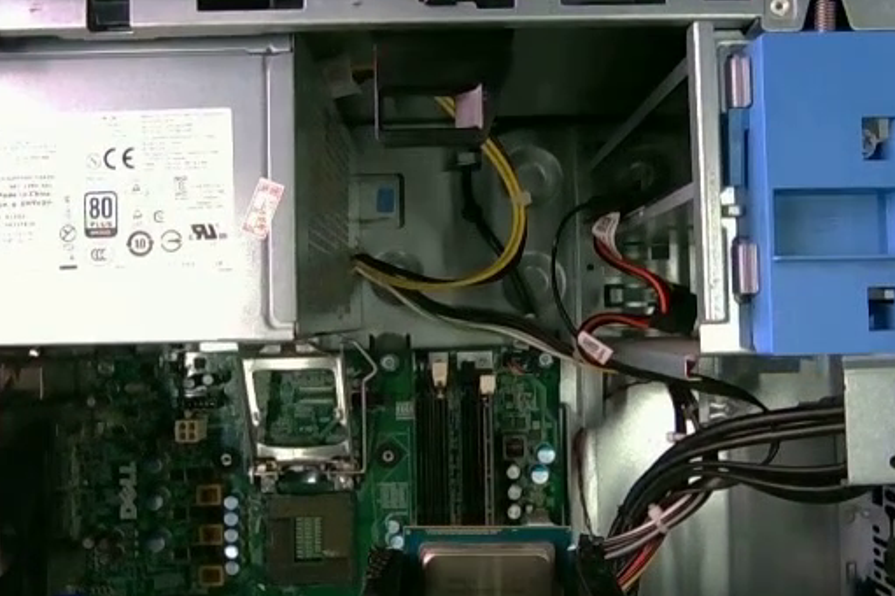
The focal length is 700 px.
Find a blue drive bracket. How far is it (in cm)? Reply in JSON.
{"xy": [836, 163], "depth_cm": 17.2}
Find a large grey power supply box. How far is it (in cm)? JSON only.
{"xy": [107, 191], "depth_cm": 18.2}
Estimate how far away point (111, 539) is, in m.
0.318
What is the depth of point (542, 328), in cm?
32.1
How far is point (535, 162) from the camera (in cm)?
33.7
